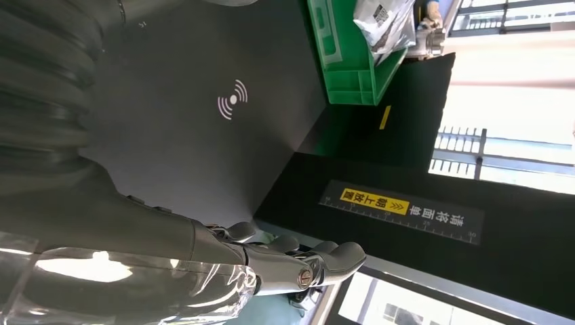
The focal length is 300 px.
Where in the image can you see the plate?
(203, 108)

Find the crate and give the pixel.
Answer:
(345, 61)

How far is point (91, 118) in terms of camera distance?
0.747 feet
